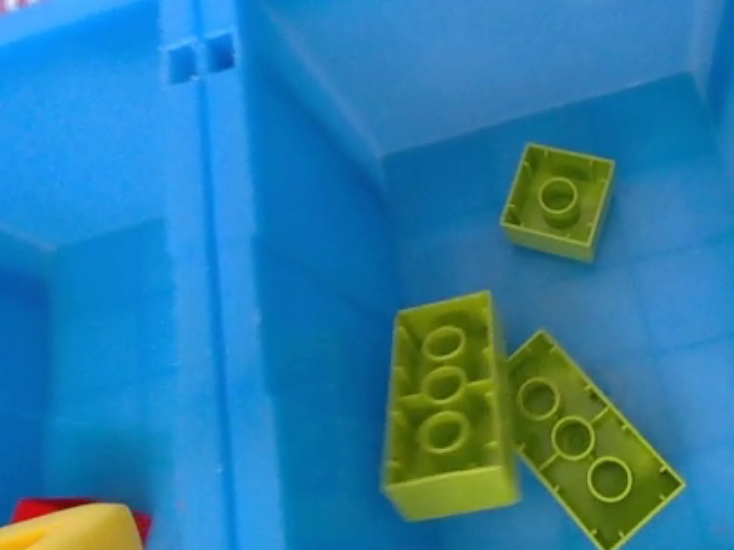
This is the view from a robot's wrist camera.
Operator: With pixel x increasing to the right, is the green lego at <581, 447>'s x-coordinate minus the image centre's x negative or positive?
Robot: positive
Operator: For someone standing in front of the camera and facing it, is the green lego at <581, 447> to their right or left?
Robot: left
